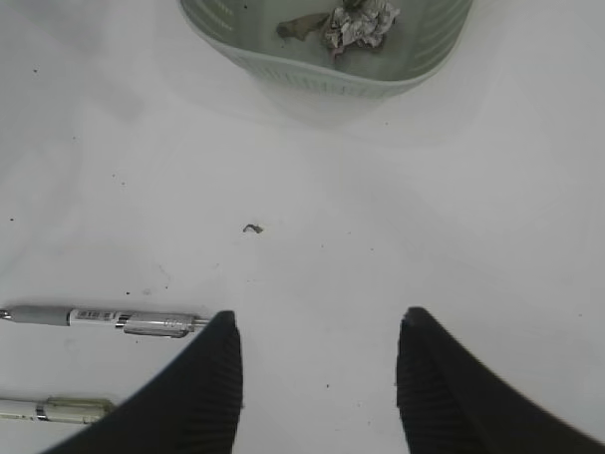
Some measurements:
Input: Is the pointing axis of your fingers within 32 mm of the basket at pixel (240, 27)?
A) No
B) Yes
Output: A
Input: Could you estimate how far the silver pen at pixel (169, 324) is from the fingertips of the gripper?
A) 239 mm
B) 419 mm
Output: A
Input: Given the gripper's current pointing direction, how far ahead of the fingertips is the basket at pixel (240, 27)?
A) 260 mm
B) 382 mm
Output: A
